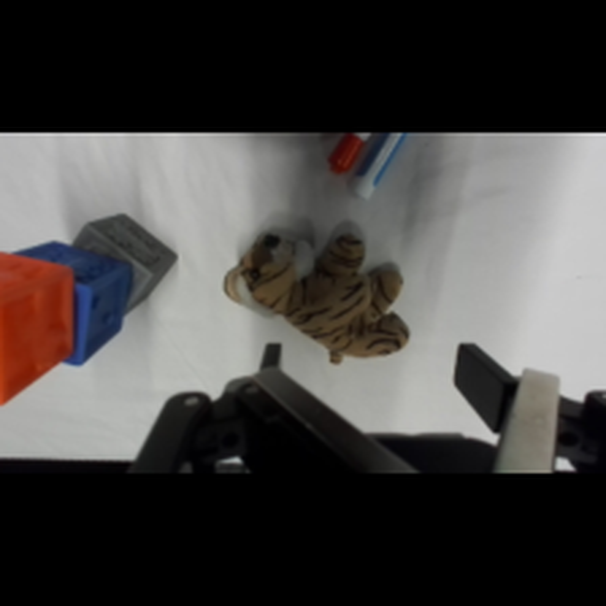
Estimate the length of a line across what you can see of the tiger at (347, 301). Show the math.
Actual size: about 14.0 cm
Endpoints: (256, 244), (407, 339)
Apparent size = sqrt((407 - 256)^2 + (339 - 244)^2) = 178 px
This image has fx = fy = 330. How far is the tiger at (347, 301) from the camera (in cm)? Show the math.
Depth = focal length * actual size / apparent size = 330 * 14.0 / 178 = 26.0 cm
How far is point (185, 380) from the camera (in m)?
0.33
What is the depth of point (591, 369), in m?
0.33
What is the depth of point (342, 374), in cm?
32.9
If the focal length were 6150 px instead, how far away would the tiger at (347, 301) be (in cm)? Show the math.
Depth = focal length * actual size / apparent size = 6150 * 14.0 / 178 = 483.7 cm
